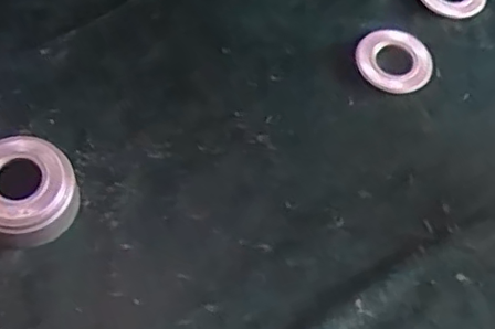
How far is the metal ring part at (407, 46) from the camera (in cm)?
53.1
